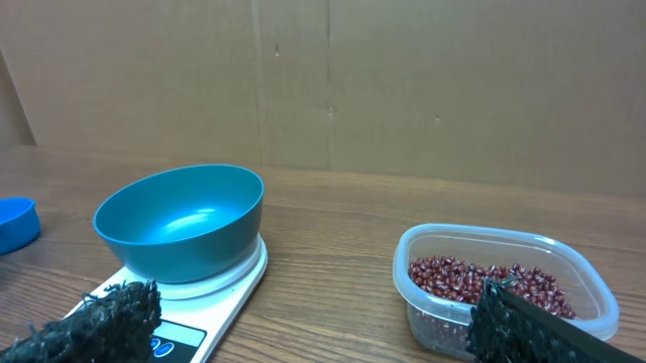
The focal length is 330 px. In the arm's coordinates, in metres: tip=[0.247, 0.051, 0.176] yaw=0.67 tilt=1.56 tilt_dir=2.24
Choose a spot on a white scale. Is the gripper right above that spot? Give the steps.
White scale: pixel (203, 303)
Spot straight below the gripper: below the image
Error right in the image ~ -0.118 m
Error up in the image ~ 0.160 m
Image right, in the arm's axes = (cos(yaw), sin(yaw)) = (cos(0.67), sin(0.67)) = (0.784, 0.621)
Image up, in the arm's axes = (-sin(yaw), cos(yaw)) = (-0.621, 0.784)
Move = error right * image right + error up * image up = -0.118 * (0.784, 0.621) + 0.160 * (-0.621, 0.784) = (-0.192, 0.052) m
New position = tip + move = (0.247, 0.051) + (-0.192, 0.052) = (0.055, 0.103) m
Length of the move = sqrt((-0.192)**2 + 0.052**2) = 0.199 m
Lined up (within 0.02 m)? 0.199 >= 0.02, so no
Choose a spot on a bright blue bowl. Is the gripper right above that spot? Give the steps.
Bright blue bowl: pixel (178, 222)
Spot straight below the gripper: below the image
Error right in the image ~ -0.181 m
Error up in the image ~ 0.269 m
Image right, in the arm's axes = (cos(yaw), sin(yaw)) = (cos(0.67), sin(0.67)) = (0.784, 0.621)
Image up, in the arm's axes = (-sin(yaw), cos(yaw)) = (-0.621, 0.784)
Move = error right * image right + error up * image up = -0.181 * (0.784, 0.621) + 0.269 * (-0.621, 0.784) = (-0.309, 0.098) m
New position = tip + move = (0.247, 0.051) + (-0.309, 0.098) = (-0.062, 0.149) m
Length of the move = sqrt((-0.309)**2 + 0.098**2) = 0.324 m
Lined up (within 0.02 m)? 0.324 >= 0.02, so no
